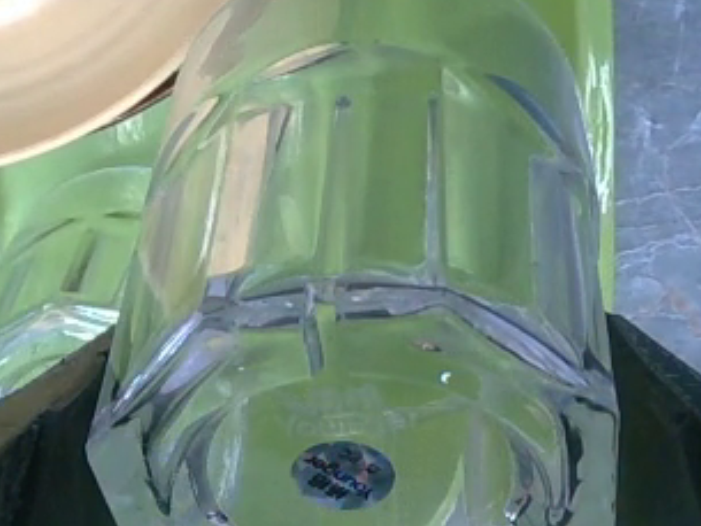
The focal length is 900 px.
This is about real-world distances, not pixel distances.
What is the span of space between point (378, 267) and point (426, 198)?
0.043 ft

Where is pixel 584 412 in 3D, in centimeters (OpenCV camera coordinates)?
(2.7, 1.7, 10.2)

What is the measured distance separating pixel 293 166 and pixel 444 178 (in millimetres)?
19

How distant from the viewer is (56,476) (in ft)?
0.318

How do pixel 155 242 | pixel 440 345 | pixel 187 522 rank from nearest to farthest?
pixel 187 522, pixel 440 345, pixel 155 242

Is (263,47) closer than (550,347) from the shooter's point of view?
No

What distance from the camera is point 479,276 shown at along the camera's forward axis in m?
0.104

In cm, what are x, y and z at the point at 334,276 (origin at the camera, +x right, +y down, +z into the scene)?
(-0.2, 0.1, 10.0)

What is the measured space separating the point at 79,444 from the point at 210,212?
32mm

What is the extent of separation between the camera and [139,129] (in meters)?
0.273

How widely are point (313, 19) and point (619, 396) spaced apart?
0.071 meters

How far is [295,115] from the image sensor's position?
12.1cm

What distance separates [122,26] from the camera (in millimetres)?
237

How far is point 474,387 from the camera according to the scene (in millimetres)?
100

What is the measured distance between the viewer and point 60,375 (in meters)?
0.123

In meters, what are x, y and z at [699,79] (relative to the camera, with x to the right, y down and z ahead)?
(0.113, -0.059, 0.284)

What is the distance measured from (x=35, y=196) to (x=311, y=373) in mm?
202

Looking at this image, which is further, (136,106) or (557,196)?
(136,106)

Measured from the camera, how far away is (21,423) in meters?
0.098

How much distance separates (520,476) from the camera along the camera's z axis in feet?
0.275

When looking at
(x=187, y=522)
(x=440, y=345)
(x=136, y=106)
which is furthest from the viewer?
(x=136, y=106)

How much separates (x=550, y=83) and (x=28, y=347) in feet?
0.427

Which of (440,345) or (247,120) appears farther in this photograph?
(247,120)
